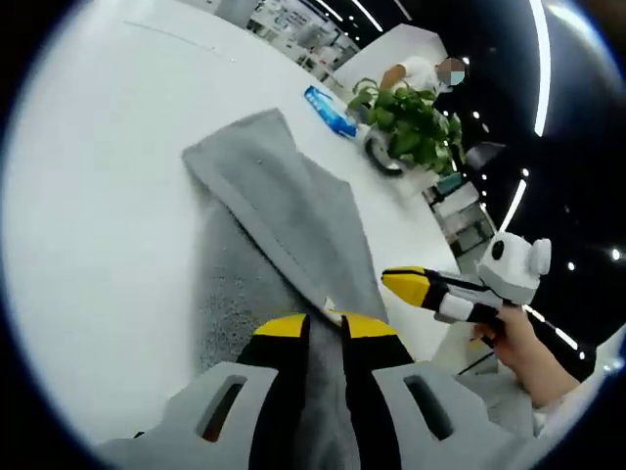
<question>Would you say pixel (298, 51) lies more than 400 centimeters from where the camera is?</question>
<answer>no</answer>
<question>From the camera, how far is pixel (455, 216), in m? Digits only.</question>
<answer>4.95</answer>
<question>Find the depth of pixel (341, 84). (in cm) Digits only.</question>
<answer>270</answer>
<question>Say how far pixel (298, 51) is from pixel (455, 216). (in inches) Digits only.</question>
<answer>213</answer>
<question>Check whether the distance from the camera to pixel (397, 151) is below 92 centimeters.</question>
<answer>yes</answer>
